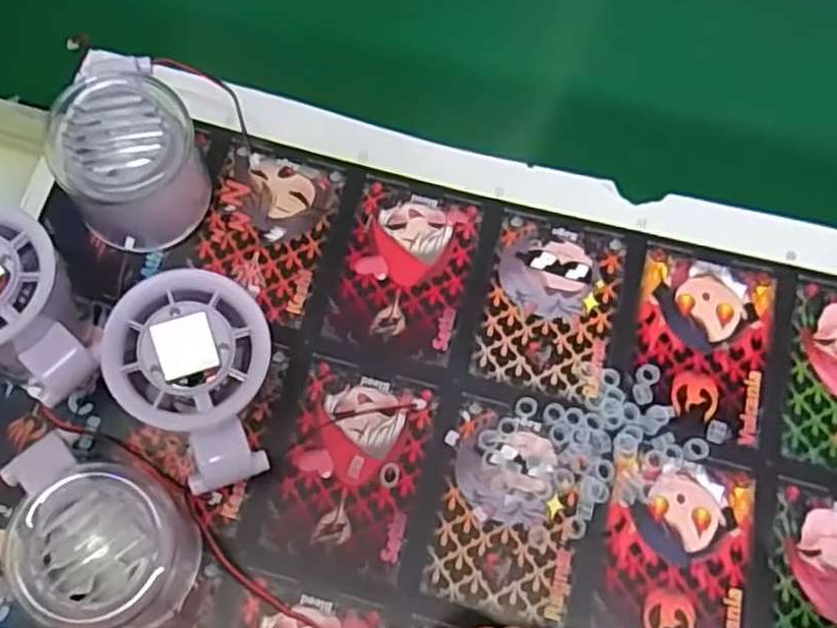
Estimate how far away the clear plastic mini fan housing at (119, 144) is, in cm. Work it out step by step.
Edges: (85, 74), (172, 246)
True size ≈ 8.2 cm
Size in pixels = sqrt((172 - 85)^2 + (246 - 74)^2) = 193 px
Focal length ≈ 740 px
Distance from the camera = focal length * true size / size in pixels = 740 * 8.2 / 193 = 31.4 cm
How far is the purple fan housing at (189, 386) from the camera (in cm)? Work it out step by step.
Edges: (193, 268), (193, 494)
True size ≈ 8.8 cm
Size in pixels = 494 - 268 = 226 px
Distance from the camera = focal length * true size / size in pixels = 740 * 8.8 / 226 = 28.8 cm
